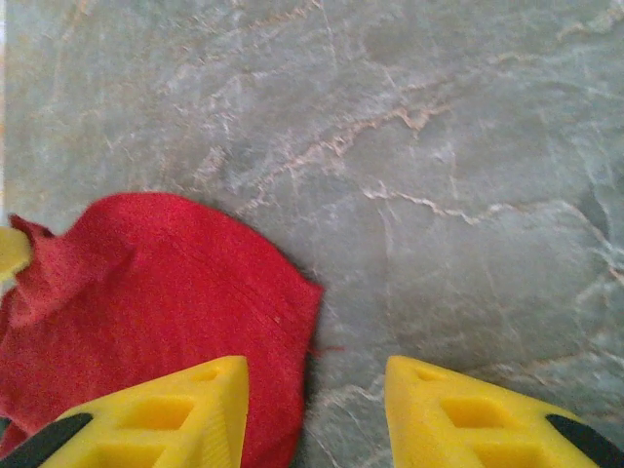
Of point [189, 164] and point [377, 120], which one is farther from the camera?
point [189, 164]
Can you measure point [301, 195] to point [9, 232]? No need to be exact.
approximately 0.15 metres
Quick one: depth of point [301, 195]? No need to be exact.
approximately 0.12 metres
